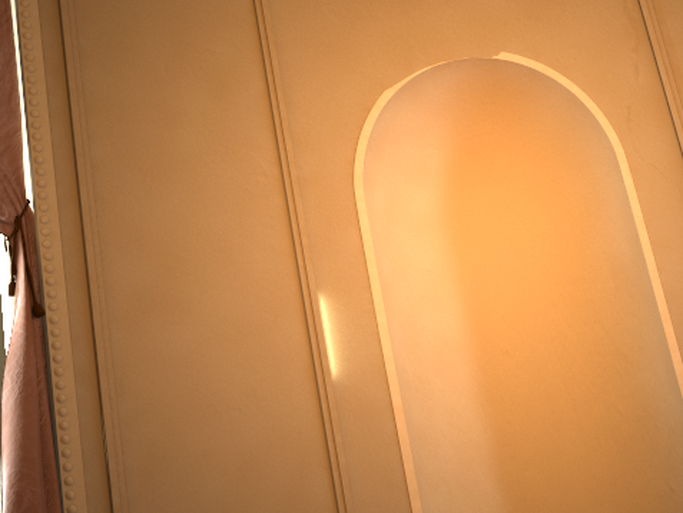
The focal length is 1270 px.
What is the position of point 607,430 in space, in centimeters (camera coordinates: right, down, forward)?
(93, 61, 439)

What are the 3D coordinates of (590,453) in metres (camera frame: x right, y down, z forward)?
(0.87, 0.69, 4.41)

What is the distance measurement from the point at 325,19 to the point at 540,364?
1.45m

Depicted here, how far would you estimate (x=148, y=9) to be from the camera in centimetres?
429

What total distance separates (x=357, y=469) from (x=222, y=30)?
60.8 inches

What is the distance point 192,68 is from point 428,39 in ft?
2.77

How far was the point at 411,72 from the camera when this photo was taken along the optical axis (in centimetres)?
443

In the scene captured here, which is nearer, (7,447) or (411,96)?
(7,447)

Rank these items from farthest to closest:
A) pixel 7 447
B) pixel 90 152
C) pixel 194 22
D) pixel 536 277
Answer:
pixel 536 277 → pixel 194 22 → pixel 90 152 → pixel 7 447

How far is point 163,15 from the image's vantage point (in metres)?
4.30

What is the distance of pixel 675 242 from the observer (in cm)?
421

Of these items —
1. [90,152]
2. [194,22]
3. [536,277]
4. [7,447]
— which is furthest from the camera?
[536,277]

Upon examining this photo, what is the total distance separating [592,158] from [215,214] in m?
1.38

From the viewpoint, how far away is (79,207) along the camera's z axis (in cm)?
394

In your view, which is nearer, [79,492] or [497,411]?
[79,492]

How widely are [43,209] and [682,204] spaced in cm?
207

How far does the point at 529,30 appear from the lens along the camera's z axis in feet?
14.8

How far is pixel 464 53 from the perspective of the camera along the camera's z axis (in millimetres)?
4472

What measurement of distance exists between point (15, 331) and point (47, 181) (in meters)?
0.49

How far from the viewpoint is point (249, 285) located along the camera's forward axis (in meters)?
4.04

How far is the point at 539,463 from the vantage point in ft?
14.6

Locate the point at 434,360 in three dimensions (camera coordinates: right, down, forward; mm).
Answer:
(329, 364, 4477)

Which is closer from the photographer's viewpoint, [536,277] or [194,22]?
[194,22]
